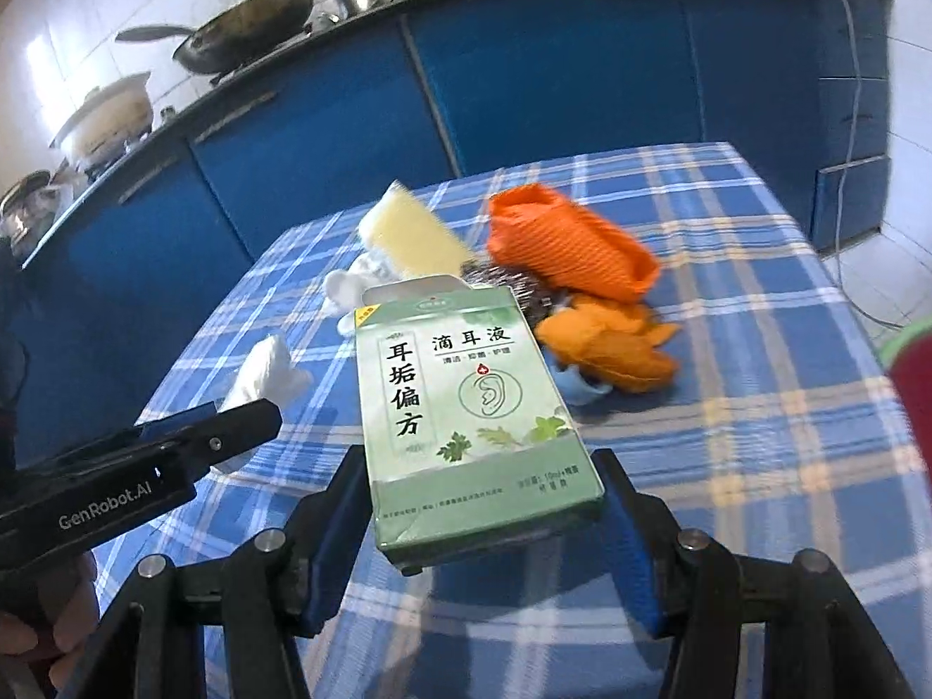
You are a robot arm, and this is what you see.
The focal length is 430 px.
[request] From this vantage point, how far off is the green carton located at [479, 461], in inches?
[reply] I'd estimate 4.0in.
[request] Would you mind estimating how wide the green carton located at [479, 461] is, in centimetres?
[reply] My estimate is 5.3cm.
